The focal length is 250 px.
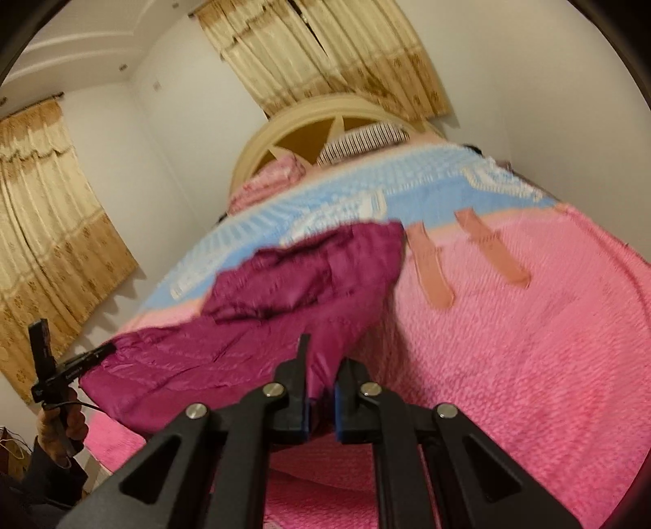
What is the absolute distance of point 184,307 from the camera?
712mm

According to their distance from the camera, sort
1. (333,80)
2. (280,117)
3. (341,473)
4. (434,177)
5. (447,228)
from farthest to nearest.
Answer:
(280,117)
(333,80)
(434,177)
(447,228)
(341,473)

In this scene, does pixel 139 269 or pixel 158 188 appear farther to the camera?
pixel 158 188

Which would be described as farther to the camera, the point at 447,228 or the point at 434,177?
the point at 434,177

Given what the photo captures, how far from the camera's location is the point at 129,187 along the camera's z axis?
66.27 inches

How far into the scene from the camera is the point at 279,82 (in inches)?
60.20

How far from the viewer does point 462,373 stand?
214 mm

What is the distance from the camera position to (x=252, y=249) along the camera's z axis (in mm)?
849

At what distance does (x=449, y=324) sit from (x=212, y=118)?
95.89 inches

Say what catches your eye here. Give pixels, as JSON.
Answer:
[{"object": "jacket", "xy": [285, 292]}]

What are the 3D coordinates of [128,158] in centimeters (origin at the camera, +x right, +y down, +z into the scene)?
(-179.6, -113.7, 166.8)

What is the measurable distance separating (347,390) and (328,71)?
2049 mm

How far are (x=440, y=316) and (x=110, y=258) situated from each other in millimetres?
2105

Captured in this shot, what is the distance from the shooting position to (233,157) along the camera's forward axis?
200.4cm

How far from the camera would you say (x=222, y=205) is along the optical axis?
91.07 inches

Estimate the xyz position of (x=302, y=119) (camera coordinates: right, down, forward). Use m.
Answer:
(-0.120, -1.243, 1.666)

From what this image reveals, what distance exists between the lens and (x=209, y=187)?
2.22 m

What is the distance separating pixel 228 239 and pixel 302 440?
3.943ft
